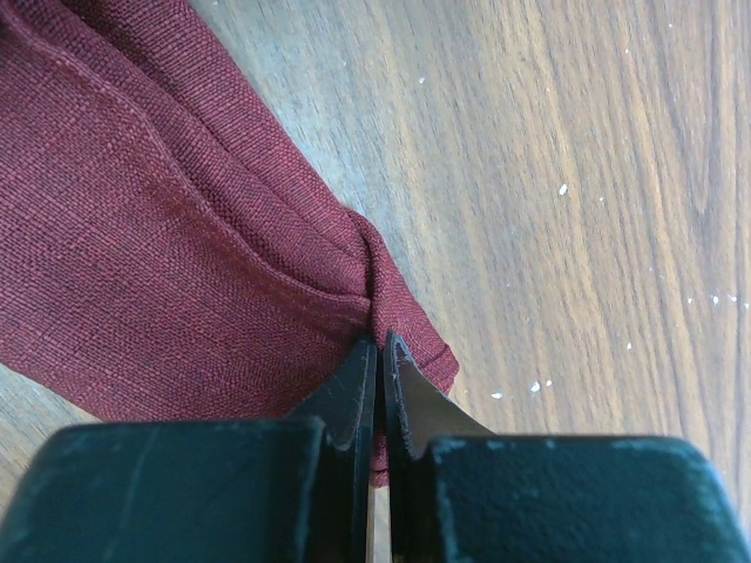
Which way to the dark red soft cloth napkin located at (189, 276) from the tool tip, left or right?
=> My answer: left.
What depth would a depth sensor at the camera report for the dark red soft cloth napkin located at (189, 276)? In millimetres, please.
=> The camera is 119 millimeters from the dark red soft cloth napkin located at (189, 276).
